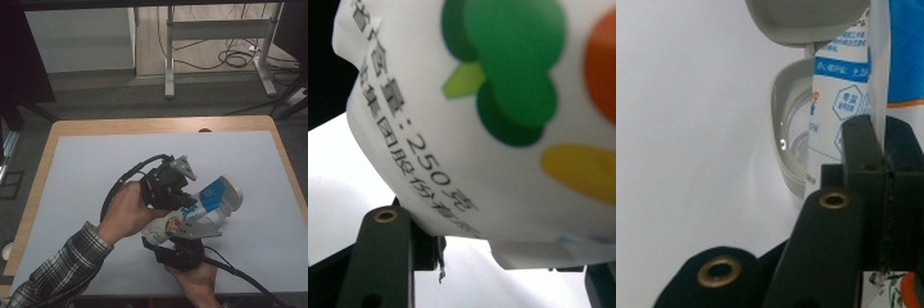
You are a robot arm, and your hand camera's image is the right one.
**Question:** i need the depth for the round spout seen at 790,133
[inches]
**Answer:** 8.0 in

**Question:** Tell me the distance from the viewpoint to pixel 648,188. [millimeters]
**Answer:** 303 mm

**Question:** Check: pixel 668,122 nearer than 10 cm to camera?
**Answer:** no

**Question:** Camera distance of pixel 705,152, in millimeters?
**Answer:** 306 mm

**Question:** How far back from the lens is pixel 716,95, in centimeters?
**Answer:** 32.0 cm

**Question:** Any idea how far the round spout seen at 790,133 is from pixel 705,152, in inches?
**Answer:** 4.8 in

